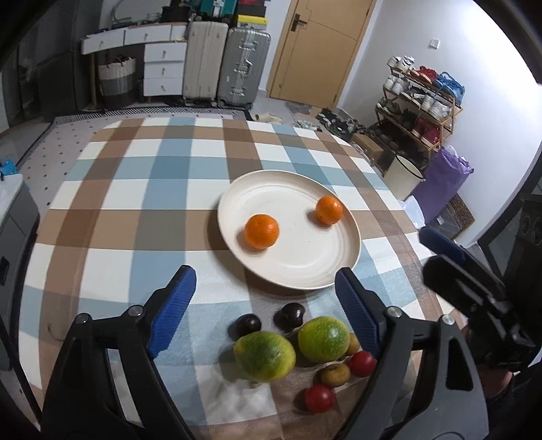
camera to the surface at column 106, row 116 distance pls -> The surface at column 106, row 116 sits about 1.197 meters away.
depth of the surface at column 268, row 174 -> Somewhere near 0.320 meters.
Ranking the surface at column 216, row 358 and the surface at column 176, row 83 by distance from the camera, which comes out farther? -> The surface at column 176, row 83, it's more distant.
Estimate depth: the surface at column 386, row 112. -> 1.353 meters from the camera.
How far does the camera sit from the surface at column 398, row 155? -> 1.293 meters from the camera.
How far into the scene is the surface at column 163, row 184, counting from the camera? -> Approximately 0.284 meters.
